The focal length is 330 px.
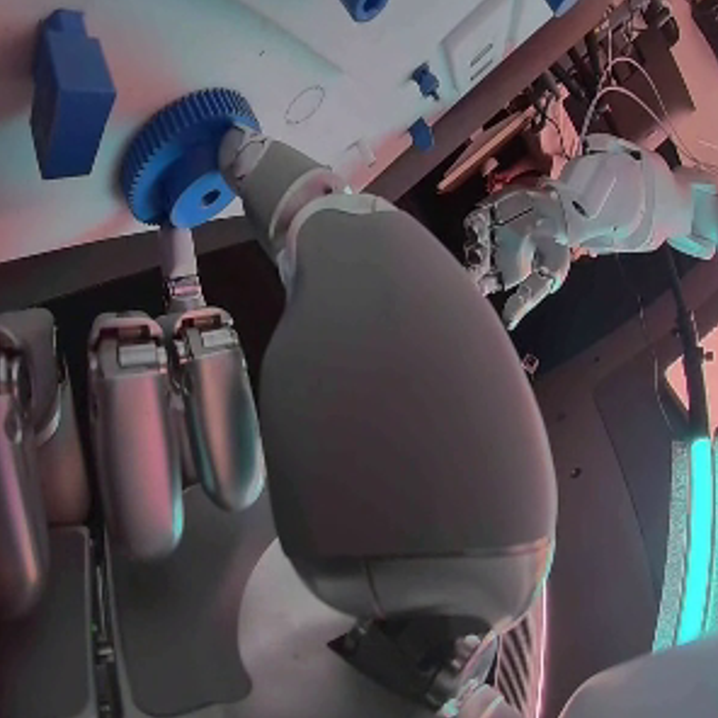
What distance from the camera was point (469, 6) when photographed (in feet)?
0.474

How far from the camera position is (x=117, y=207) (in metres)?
0.104

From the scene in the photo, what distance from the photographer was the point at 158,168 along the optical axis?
89mm

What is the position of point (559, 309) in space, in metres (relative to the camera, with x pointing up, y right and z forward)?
(0.261, 1.723, 2.603)

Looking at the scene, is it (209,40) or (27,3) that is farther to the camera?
(209,40)

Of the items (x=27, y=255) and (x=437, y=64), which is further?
(x=437, y=64)

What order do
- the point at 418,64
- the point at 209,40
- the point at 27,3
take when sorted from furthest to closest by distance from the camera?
the point at 418,64, the point at 209,40, the point at 27,3

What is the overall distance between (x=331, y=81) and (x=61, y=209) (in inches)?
5.08

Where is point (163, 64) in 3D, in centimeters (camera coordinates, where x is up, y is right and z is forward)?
(6.7, -5.3, 6.5)

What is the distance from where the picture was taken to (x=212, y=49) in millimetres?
73

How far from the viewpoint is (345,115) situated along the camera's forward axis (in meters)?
0.175

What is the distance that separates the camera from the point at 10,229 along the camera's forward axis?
6.6 cm

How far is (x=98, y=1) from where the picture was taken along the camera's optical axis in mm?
36

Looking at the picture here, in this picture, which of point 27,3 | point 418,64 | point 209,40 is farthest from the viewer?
point 418,64

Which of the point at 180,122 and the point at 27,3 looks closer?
the point at 27,3

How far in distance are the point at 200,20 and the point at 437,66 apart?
7.58 inches

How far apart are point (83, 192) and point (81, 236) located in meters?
0.027

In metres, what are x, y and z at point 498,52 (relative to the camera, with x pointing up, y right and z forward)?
(0.198, 0.135, 0.224)

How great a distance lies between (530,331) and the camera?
2.587 metres

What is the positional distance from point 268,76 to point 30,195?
3.77 inches

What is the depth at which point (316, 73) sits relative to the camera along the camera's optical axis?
0.120 m

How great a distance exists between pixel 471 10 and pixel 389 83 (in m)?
0.066
